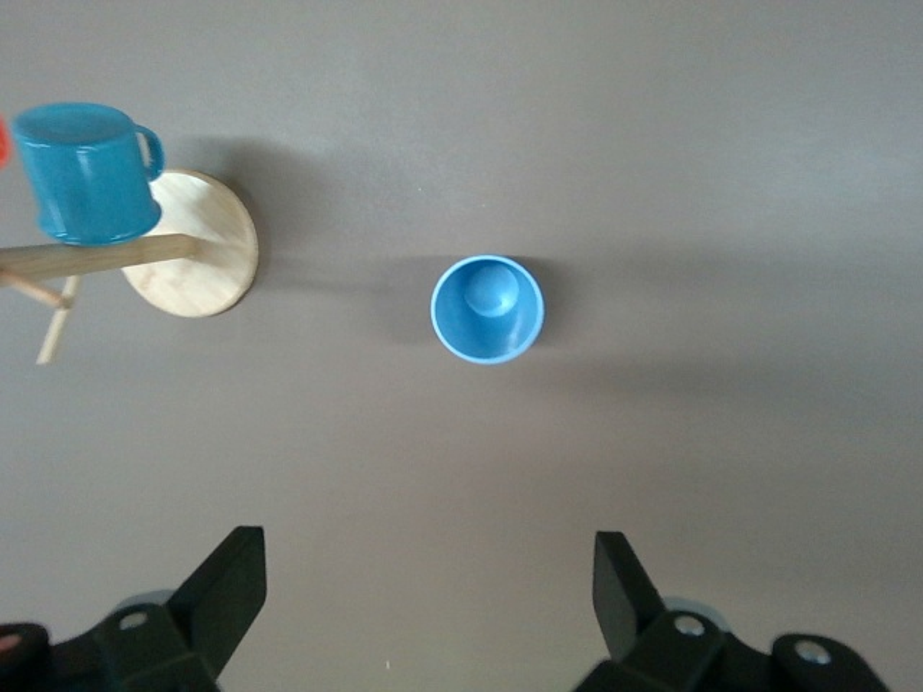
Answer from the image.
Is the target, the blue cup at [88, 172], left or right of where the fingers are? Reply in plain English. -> In this image, the blue cup at [88, 172] sits on the gripper's left.
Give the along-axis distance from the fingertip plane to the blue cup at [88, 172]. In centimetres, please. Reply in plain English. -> The approach-axis offset between the TCP and the blue cup at [88, 172] is 19.4 centimetres.
